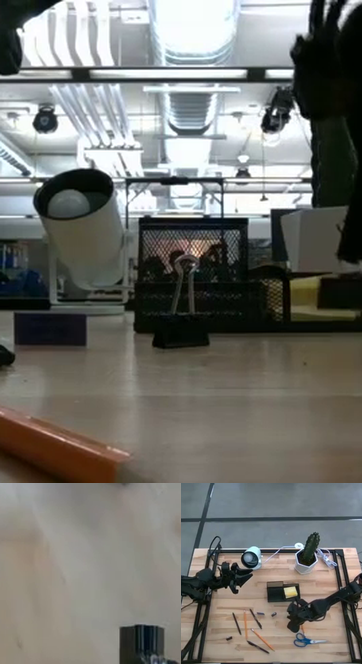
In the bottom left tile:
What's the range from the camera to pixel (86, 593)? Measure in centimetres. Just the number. 16.6
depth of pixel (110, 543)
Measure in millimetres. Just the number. 168
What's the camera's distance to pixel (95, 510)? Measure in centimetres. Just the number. 17.3
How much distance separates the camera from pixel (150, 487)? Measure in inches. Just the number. 6.7
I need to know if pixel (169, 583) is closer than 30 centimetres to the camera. yes
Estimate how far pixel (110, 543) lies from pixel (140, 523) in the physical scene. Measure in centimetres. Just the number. 1.5
